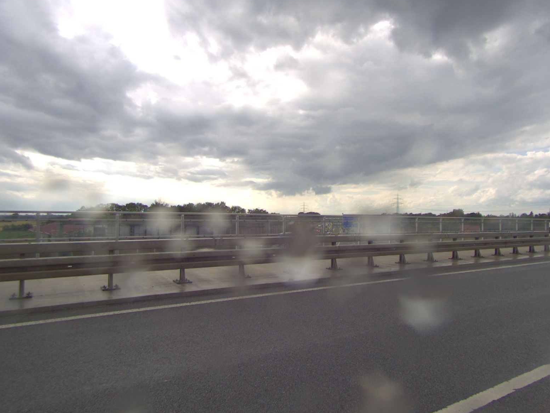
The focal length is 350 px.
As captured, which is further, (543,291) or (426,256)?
(426,256)

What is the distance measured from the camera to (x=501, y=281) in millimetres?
8060

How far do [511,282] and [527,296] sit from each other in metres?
1.31

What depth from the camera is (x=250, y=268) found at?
814 centimetres

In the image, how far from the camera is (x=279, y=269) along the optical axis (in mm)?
8045

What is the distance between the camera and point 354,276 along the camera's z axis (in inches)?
314

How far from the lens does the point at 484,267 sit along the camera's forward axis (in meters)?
9.87

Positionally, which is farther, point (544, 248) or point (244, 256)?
point (544, 248)

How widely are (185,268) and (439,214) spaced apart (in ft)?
44.3

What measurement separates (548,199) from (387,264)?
10.1m

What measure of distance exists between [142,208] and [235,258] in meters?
3.74

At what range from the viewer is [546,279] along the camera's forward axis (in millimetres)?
8558

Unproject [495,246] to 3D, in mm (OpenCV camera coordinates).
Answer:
(8080, 1418, 13391)

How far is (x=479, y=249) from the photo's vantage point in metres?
14.0

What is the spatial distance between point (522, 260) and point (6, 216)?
14.7 m

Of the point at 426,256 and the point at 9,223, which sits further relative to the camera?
the point at 426,256

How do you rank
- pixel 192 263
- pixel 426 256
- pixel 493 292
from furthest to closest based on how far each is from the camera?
pixel 426 256, pixel 493 292, pixel 192 263

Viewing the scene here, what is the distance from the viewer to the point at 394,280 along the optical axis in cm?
772

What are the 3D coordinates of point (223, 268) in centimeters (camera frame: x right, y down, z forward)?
(-118, 137, 795)

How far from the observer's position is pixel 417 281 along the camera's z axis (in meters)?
7.63

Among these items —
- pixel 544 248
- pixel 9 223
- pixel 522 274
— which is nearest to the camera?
pixel 9 223

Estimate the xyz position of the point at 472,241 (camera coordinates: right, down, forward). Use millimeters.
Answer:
(6568, 1124, 12145)

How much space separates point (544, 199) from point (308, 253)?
1284cm
